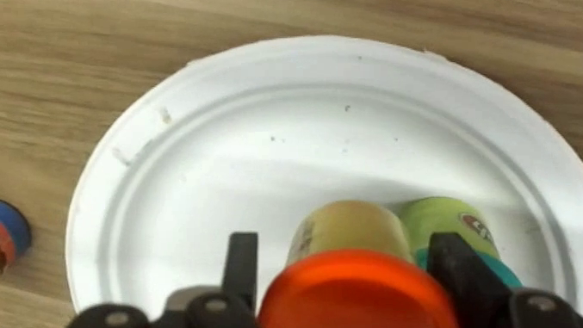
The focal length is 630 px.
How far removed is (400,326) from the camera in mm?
149

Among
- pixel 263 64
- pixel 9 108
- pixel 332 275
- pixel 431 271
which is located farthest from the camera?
pixel 9 108

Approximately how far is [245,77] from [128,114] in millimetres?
47

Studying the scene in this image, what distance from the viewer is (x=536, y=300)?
13.1 centimetres

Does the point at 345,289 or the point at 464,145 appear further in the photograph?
the point at 464,145

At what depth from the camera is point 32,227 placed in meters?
0.284

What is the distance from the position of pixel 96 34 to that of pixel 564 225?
0.601ft

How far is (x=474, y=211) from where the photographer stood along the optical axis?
238 mm

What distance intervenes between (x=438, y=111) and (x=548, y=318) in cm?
10.4

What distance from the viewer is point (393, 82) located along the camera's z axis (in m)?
0.212

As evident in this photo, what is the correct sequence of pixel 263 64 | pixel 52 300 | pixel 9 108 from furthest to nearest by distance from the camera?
pixel 52 300 → pixel 9 108 → pixel 263 64

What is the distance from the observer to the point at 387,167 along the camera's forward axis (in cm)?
24.3

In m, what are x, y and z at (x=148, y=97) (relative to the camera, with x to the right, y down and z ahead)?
(-0.052, -0.024, 0.226)

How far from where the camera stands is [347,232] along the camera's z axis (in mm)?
164

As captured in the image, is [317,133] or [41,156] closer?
[317,133]

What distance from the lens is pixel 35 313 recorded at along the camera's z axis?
1.004 ft

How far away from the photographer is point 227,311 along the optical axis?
0.396 ft

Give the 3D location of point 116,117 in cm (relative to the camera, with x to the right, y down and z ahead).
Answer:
(-7.2, -1.9, 25.5)

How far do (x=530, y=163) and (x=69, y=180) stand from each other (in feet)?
0.605

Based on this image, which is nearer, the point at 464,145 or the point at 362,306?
the point at 362,306

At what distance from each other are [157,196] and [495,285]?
0.515 ft

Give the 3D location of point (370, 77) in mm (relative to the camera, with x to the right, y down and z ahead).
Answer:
(26, -28, 213)
